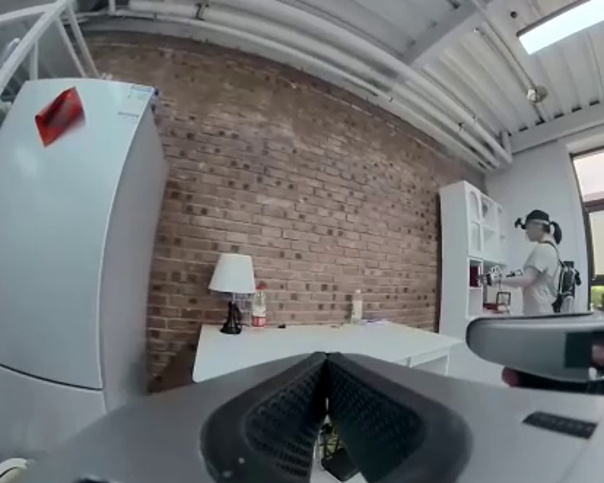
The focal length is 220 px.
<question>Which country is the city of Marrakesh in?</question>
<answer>Marrakesh is in Morocco.</answer>
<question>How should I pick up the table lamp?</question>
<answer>Grip it by its dark base and keep it upright, without squeezing the shade.</answer>
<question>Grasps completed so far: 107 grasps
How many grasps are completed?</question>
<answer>107 grasps have been completed so far.</answer>
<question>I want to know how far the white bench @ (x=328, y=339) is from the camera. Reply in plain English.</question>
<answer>96.5 centimeters or so.</answer>
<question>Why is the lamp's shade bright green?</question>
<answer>The lamp's shade isn't green; it's white.</answer>
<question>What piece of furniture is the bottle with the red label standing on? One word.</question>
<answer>Table</answer>
